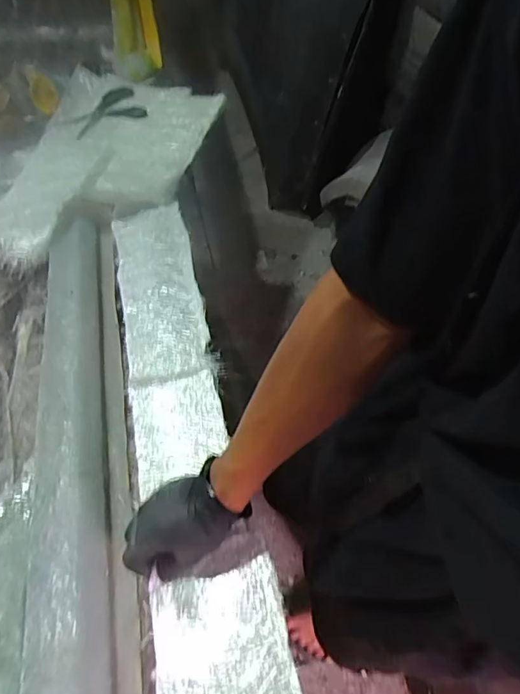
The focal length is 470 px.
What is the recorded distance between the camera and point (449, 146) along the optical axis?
247mm

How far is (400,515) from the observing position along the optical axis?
432mm

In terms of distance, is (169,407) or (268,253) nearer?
(169,407)

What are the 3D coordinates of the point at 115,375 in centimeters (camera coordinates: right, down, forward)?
(-22.0, 4.3, 71.5)

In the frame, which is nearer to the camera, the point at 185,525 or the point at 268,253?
the point at 185,525

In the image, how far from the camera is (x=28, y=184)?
2.803 feet

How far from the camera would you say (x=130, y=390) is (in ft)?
2.093

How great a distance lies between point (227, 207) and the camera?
1.882m

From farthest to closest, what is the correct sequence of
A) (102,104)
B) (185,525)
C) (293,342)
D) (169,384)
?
(102,104), (169,384), (185,525), (293,342)

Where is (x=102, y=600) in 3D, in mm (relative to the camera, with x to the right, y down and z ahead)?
(-162, 259, 485)

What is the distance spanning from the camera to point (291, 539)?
127.3cm

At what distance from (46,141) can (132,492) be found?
795 millimetres

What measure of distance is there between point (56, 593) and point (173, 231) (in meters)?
0.593

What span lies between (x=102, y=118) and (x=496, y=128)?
102.0 cm

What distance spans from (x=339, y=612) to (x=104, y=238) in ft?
2.338

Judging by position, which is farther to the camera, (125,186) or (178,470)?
(125,186)

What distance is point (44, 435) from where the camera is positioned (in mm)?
586

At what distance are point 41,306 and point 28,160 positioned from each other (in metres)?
0.354

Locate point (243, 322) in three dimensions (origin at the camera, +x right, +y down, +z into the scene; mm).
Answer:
(-57, -85, 1606)

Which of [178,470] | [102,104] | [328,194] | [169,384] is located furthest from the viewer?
[328,194]

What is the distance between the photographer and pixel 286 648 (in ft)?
1.507

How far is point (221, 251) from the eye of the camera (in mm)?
1842

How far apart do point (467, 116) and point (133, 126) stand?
95.4 centimetres
